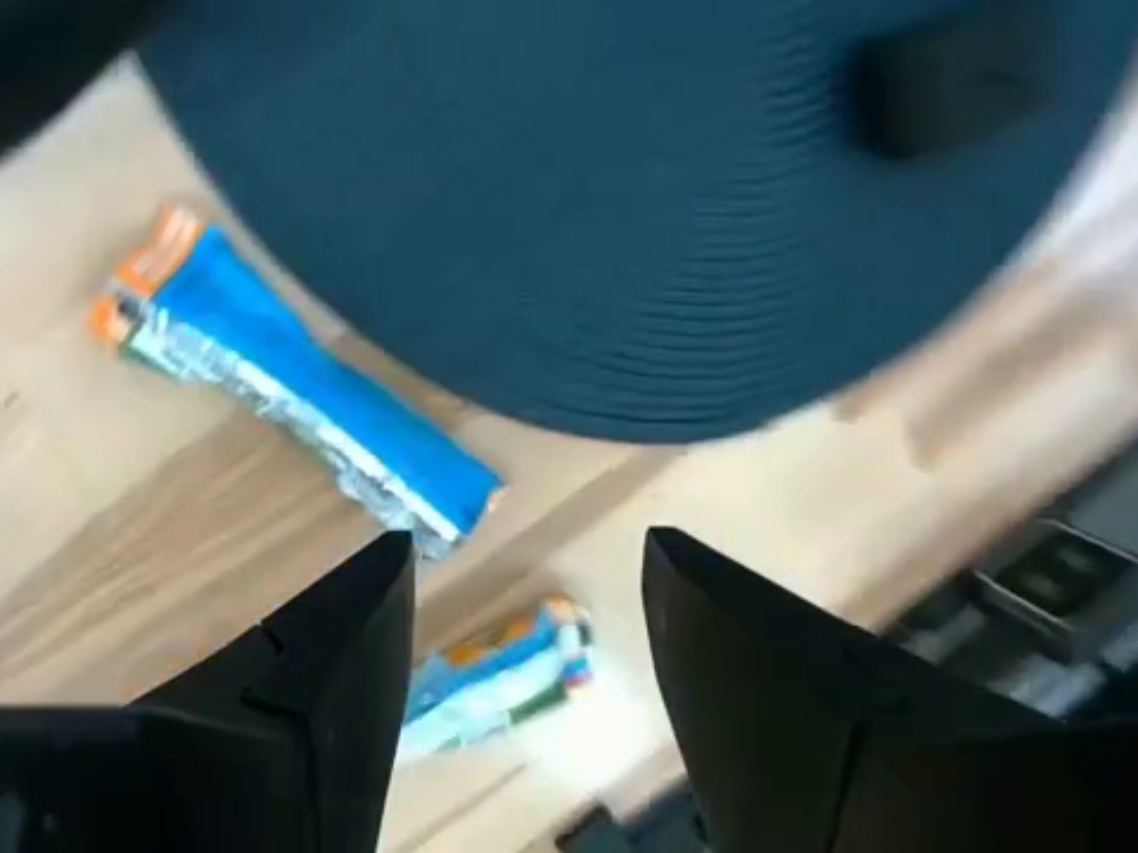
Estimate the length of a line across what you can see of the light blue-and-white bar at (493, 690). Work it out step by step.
True size ≈ 3.1 cm
Edges: (470, 643), (511, 726)
Size in the image = sqrt((511 - 470)^2 + (726 - 643)^2) = 93 px
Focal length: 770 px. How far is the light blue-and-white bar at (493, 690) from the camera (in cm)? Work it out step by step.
Depth = focal length * true size / size in the image = 770 * 3.1 / 93 = 25.7 cm
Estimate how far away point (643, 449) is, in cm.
27.2
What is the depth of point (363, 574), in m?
0.090
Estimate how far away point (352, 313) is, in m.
0.227
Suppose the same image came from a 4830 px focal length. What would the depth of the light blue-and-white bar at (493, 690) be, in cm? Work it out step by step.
Depth = focal length * true size / size in the image = 4830 * 3.1 / 93 = 161.0 cm
